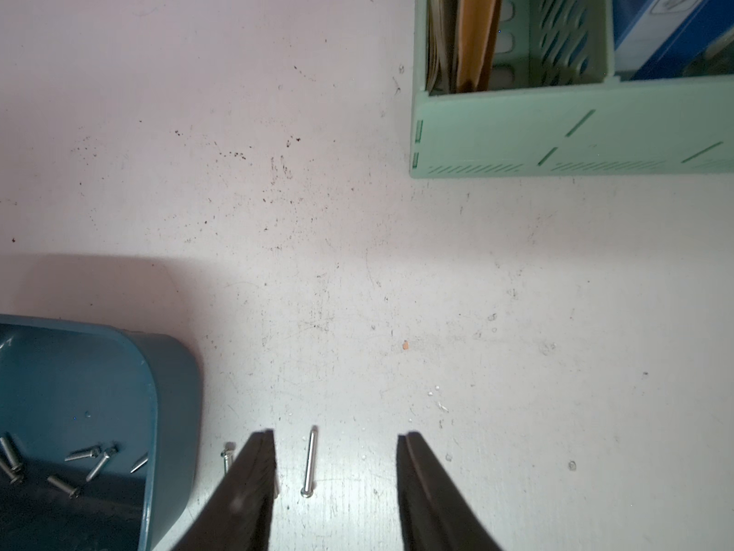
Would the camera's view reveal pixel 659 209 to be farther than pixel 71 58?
No

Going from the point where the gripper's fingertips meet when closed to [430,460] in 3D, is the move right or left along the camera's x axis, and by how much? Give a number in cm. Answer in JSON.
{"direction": "right", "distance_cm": 2.3}

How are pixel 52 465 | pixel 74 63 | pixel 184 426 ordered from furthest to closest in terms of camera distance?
1. pixel 74 63
2. pixel 52 465
3. pixel 184 426

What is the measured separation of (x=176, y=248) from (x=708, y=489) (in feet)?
1.350

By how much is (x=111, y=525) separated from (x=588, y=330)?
38.7 centimetres

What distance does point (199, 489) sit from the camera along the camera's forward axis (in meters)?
0.240

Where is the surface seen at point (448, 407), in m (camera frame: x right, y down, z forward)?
(0.058, 0.089, 0.228)

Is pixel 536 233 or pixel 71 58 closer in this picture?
pixel 536 233

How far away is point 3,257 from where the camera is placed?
27.6 centimetres

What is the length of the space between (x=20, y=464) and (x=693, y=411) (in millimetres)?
530

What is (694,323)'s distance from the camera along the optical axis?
22.0cm

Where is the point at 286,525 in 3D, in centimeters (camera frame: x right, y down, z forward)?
(-6.3, 17.8, 23.1)

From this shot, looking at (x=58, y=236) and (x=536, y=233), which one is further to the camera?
(x=58, y=236)

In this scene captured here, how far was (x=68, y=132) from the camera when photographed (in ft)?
0.924

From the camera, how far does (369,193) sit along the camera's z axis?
0.248 metres

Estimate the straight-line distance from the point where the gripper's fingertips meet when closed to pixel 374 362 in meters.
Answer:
0.142

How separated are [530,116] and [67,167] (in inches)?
15.53

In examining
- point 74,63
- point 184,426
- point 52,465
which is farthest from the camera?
point 74,63

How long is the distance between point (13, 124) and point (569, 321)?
0.542 metres

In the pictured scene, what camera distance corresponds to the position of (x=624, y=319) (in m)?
0.224

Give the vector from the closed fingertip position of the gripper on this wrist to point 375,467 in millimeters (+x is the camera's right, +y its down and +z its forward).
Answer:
(12, 82, 134)

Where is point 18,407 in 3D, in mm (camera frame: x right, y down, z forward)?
(-326, 114, 259)

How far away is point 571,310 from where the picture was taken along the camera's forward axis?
0.227 m

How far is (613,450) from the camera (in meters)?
0.218

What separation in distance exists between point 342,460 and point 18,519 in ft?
0.917

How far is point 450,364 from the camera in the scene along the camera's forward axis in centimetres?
23.1

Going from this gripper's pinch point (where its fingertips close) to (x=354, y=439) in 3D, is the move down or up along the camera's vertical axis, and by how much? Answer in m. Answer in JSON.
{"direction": "down", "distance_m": 0.064}
